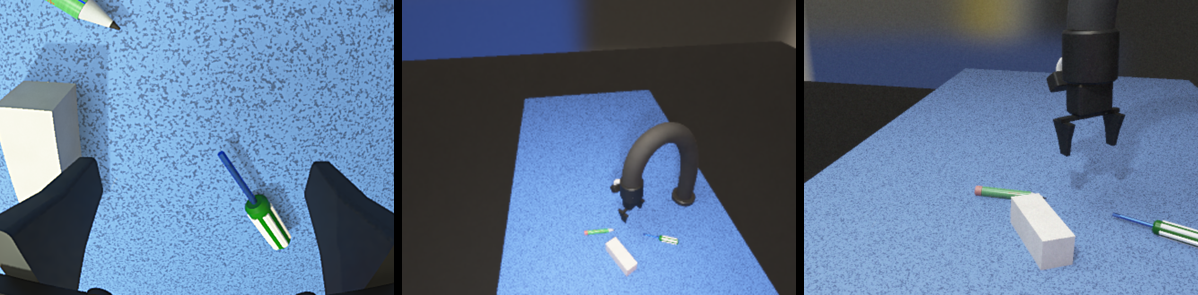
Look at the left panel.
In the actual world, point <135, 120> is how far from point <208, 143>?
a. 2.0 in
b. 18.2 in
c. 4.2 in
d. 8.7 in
a.
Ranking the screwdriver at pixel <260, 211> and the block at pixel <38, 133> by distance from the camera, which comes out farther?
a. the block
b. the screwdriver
b.
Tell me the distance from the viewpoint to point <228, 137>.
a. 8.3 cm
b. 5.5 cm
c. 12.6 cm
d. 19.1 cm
d.
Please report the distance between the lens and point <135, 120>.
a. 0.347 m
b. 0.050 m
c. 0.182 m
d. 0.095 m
c.
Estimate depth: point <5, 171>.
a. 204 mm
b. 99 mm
a.
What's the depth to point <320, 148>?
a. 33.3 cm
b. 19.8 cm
b.
